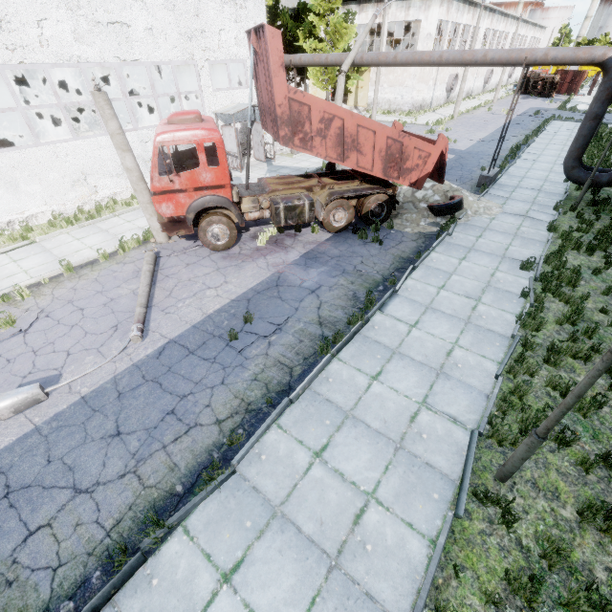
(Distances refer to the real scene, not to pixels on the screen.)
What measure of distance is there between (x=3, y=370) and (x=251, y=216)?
7.58 m

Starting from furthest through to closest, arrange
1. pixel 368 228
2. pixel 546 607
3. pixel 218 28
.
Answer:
pixel 218 28, pixel 368 228, pixel 546 607

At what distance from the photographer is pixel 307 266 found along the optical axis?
9859mm

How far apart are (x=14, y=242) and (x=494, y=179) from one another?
21.5 m

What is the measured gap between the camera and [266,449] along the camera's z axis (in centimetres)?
525

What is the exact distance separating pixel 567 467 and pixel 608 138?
96.2 ft

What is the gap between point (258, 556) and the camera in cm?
413

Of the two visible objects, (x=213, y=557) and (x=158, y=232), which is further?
(x=158, y=232)

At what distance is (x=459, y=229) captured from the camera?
11.7m

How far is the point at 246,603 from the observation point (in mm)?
3773

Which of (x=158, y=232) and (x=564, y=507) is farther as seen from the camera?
(x=158, y=232)

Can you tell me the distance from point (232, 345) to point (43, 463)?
3768 mm

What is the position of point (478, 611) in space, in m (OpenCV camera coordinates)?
(2.08, 3.69, 3.69)

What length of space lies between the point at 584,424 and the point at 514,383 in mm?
1186

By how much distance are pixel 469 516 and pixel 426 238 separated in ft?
29.5

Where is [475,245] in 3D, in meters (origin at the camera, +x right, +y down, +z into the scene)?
(5.98, -2.14, 10.78)

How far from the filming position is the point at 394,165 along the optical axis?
34.3ft

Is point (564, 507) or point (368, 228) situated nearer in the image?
point (564, 507)

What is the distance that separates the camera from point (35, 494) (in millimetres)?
4762

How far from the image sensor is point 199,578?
397cm

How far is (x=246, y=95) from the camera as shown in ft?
59.1

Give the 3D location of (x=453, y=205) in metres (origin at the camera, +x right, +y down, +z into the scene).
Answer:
(5.73, -3.91, 11.86)

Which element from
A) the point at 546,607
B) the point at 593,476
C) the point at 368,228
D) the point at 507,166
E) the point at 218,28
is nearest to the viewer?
the point at 546,607
